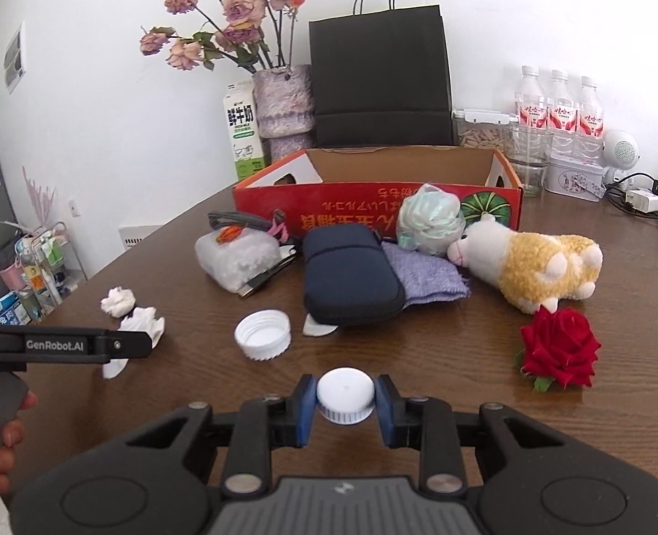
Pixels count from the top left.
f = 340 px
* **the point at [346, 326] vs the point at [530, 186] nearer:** point at [346, 326]
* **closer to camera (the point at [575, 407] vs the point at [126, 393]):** point at [575, 407]
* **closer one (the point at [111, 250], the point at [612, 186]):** point at [612, 186]
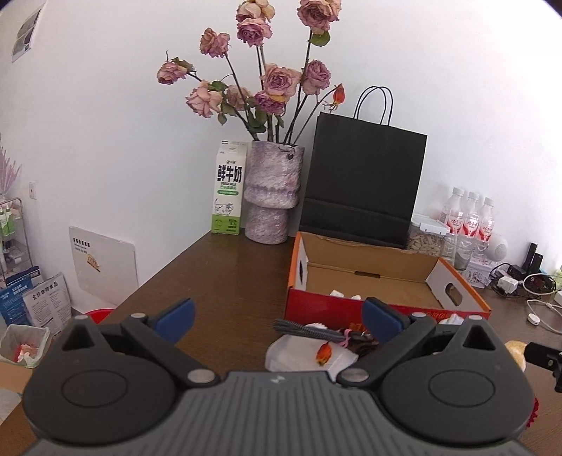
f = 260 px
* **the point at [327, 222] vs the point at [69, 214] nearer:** point at [327, 222]
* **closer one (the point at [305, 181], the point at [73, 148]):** point at [305, 181]
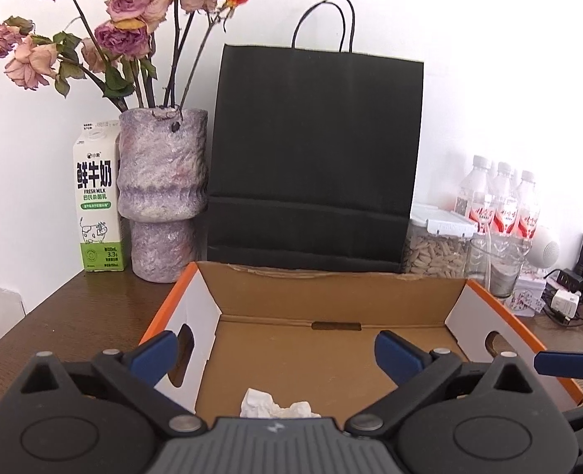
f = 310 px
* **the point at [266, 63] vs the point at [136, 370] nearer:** point at [136, 370]
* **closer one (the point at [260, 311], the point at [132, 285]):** point at [260, 311]
